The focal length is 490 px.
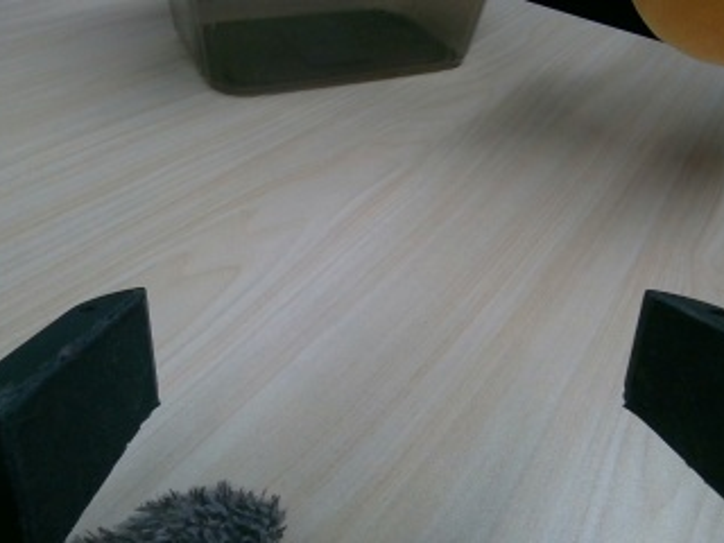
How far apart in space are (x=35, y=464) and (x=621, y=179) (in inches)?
11.84

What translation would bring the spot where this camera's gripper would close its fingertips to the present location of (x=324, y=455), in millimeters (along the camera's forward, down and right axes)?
(40, 50, -18)

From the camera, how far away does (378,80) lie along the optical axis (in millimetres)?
340

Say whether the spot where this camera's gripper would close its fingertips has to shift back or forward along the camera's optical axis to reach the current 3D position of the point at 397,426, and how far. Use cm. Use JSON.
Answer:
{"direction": "forward", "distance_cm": 5.0}

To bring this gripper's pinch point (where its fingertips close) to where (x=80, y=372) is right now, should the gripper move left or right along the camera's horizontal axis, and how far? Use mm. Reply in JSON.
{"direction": "left", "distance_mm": 46}

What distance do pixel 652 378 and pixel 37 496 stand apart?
0.285 feet

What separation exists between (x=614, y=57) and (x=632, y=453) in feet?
1.18

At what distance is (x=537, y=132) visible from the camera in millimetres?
311

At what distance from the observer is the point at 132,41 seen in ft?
1.14

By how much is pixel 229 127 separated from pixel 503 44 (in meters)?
0.26

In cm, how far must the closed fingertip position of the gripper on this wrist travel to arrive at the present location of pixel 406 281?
9.7

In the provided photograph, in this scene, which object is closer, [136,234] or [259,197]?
[136,234]

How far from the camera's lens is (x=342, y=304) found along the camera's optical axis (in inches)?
7.78

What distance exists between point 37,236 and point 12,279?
0.03m

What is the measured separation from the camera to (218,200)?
23.4 cm

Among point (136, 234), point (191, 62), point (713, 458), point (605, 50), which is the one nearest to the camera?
point (713, 458)

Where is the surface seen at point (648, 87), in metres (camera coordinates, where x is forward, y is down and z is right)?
(0.376, -0.140, 0.216)

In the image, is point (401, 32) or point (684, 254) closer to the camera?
point (684, 254)

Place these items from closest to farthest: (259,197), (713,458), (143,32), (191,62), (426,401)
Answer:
1. (713,458)
2. (426,401)
3. (259,197)
4. (191,62)
5. (143,32)

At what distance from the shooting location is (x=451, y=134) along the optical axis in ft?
0.98

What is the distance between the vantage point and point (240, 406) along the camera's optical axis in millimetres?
162

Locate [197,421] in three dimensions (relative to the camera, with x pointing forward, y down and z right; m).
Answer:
(0.157, 0.049, -0.053)

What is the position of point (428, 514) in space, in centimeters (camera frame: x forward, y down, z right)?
(14.5, 7.2, 2.0)

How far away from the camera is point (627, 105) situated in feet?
1.15

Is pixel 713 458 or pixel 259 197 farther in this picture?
pixel 259 197

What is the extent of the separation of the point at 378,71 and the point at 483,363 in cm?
23.0

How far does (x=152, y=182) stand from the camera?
23.9cm
